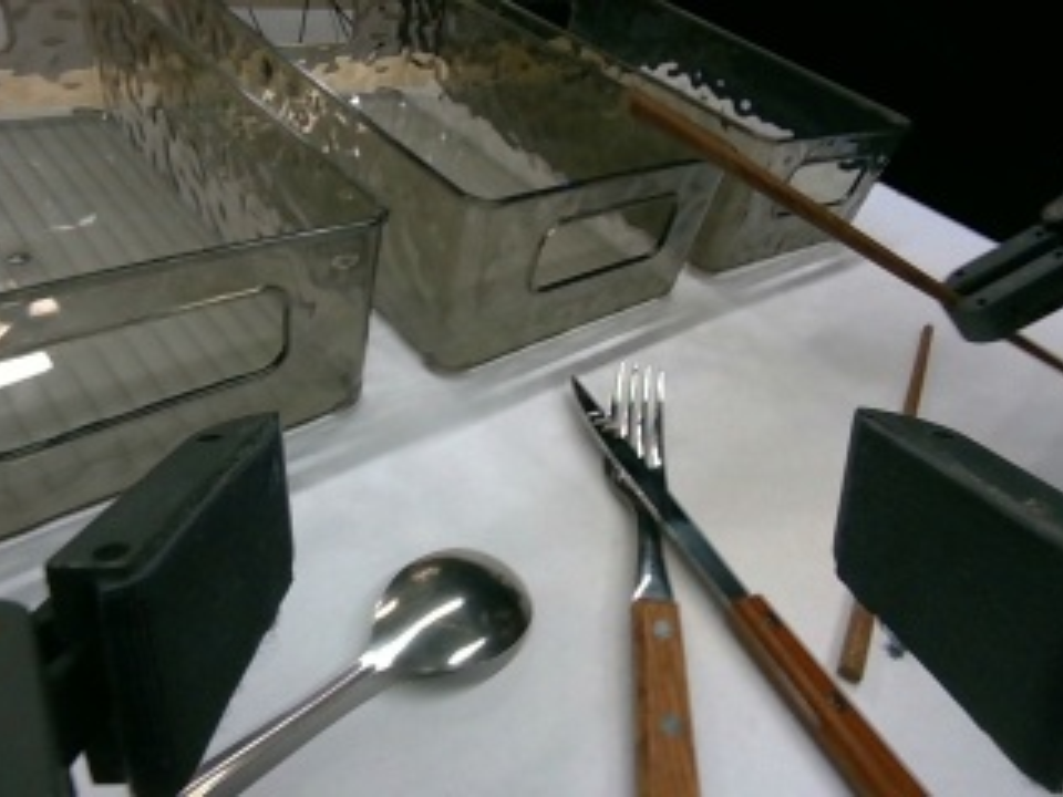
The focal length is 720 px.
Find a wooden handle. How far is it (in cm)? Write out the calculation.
Position in the image: (652, 639)
Endpoints: (637, 699), (690, 698)
Apparent size = sqrt((690 - 637)^2 + (699 - 698)^2) = 53 px
Real size ≈ 1.4 cm
Distance from the camera = focal length * real size / apparent size = 720 * 1.4 / 53 = 19.0 cm
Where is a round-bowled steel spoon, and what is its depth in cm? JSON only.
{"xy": [453, 619], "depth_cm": 20.2}
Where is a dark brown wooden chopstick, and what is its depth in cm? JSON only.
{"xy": [858, 659], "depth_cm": 21.7}
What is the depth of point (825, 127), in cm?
45.4
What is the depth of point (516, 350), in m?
0.300
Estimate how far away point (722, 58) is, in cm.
49.5
